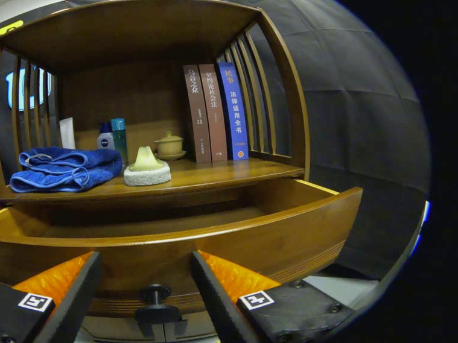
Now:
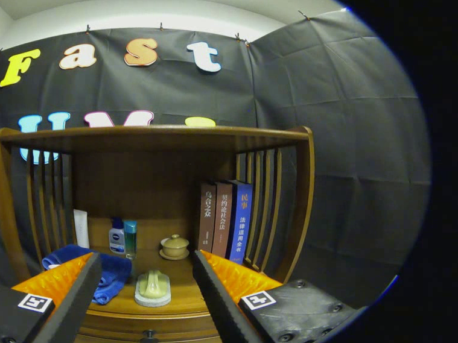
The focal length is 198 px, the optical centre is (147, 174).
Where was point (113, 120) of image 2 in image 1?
hidden
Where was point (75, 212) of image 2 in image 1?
[61, 122]
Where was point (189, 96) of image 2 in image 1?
hidden
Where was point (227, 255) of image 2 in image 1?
[228, 136]
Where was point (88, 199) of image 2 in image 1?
[74, 113]
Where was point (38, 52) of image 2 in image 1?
[20, 21]
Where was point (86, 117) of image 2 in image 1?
hidden
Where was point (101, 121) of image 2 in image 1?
hidden
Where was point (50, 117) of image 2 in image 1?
hidden
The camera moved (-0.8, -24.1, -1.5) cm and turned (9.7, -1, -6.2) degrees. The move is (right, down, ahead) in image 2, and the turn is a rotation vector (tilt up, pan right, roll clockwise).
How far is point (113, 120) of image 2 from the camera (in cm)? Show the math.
In image 1: hidden, so can't triangulate
Estimated depth: about 94.1 cm
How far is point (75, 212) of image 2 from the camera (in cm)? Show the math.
In image 1: (61, 122)
Lens distortion: too large to triangulate
Estimated depth: about 56.0 cm
